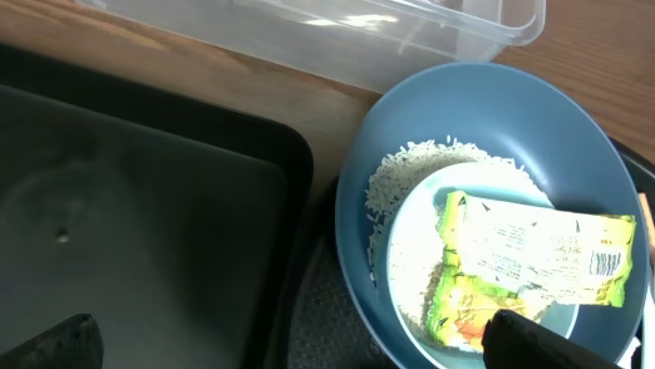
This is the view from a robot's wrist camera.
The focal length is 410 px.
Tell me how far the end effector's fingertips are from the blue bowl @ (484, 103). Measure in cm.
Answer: 23.8
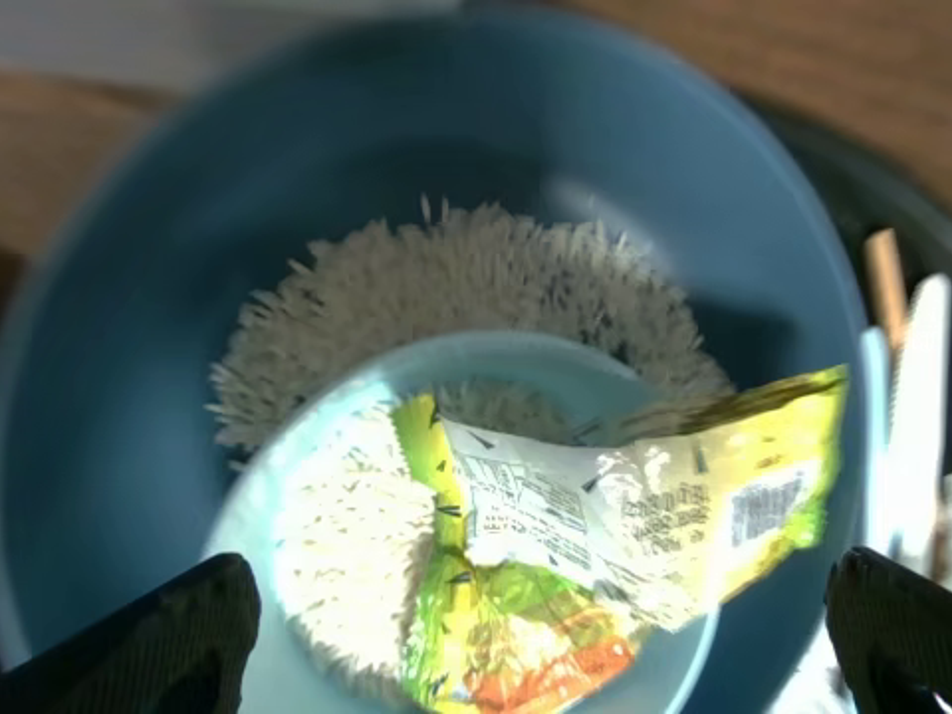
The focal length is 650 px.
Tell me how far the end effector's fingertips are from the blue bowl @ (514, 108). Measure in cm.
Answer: 11.5
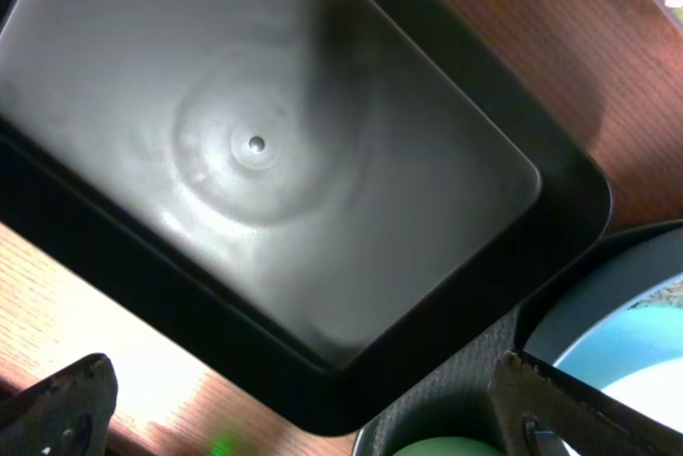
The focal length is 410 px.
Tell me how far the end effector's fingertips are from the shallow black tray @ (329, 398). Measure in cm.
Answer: 15.9
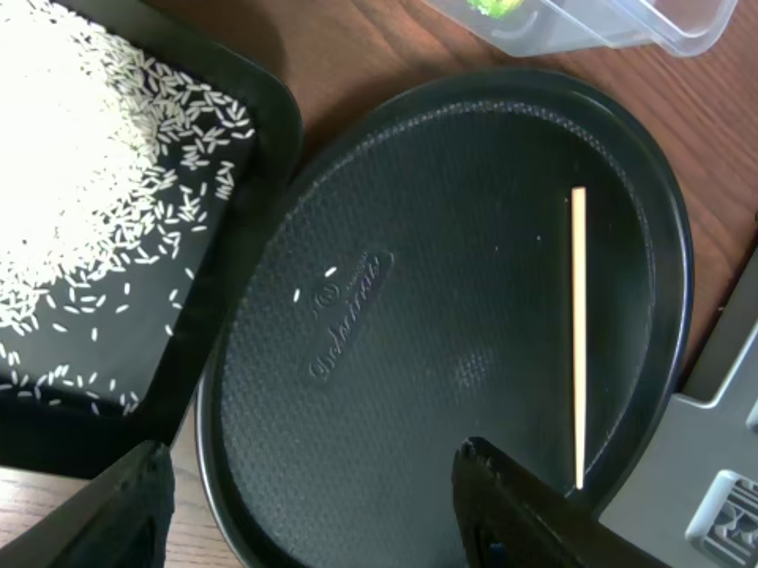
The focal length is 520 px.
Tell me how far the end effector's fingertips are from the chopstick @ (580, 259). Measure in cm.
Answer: 31.0
